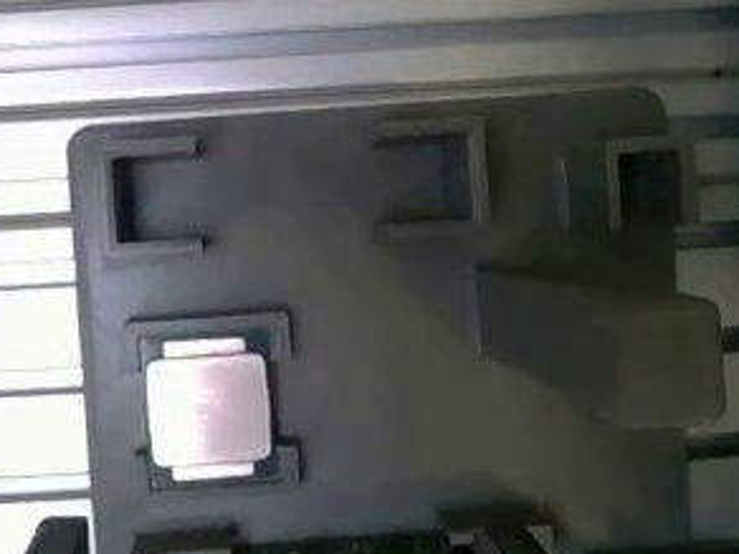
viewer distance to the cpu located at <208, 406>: 342 millimetres
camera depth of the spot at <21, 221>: 351 millimetres
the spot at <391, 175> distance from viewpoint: 362 millimetres
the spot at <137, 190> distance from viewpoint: 350 millimetres
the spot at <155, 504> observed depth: 352 millimetres
